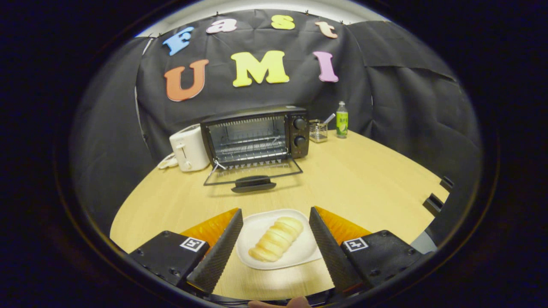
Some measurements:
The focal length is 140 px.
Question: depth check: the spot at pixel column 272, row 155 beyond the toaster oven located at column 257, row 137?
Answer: nope

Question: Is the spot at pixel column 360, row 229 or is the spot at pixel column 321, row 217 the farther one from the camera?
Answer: spot at pixel column 321, row 217

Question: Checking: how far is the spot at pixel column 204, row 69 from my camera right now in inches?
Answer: 23

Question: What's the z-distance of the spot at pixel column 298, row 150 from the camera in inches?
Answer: 17

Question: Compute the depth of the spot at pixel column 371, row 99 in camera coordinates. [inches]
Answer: 33

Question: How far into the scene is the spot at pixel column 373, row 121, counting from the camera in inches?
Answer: 36

